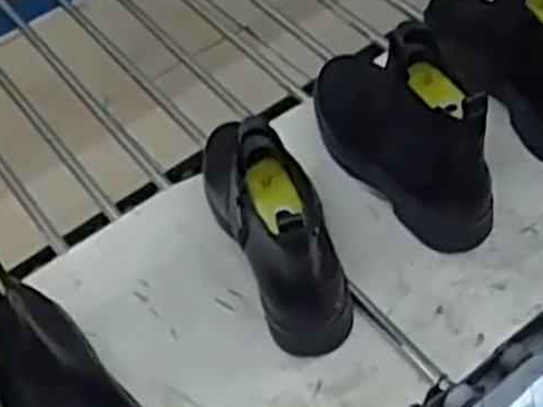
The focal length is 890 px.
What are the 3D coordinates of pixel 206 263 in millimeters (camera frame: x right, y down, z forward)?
(-57, 54, 796)

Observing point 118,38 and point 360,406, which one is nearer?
point 360,406

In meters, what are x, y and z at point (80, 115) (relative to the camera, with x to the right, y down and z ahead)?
(-0.209, -0.097, 0.999)

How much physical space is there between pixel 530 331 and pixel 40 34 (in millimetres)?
677

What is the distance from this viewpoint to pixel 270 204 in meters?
0.668

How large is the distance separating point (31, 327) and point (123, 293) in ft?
0.510

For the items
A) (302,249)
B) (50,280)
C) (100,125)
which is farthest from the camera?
(100,125)

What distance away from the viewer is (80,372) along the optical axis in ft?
2.162

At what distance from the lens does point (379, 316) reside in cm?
73.8

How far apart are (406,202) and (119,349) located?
0.273 meters

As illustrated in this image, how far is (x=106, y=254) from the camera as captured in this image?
816mm

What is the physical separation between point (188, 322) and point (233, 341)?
0.044 m

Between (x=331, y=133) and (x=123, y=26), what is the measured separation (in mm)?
342

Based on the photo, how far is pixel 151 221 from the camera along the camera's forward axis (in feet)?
2.764

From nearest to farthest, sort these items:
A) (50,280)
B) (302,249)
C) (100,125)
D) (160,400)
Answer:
(302,249)
(160,400)
(50,280)
(100,125)

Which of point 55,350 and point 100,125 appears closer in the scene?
point 55,350

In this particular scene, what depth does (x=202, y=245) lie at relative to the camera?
810 mm

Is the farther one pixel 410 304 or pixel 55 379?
pixel 410 304

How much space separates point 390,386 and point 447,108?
0.224 meters

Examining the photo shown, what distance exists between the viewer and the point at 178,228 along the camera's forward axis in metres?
0.831

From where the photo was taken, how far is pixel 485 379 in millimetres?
696

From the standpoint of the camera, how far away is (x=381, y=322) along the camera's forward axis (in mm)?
734

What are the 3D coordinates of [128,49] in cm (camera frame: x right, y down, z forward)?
(-16.2, -17.5, 103.0)
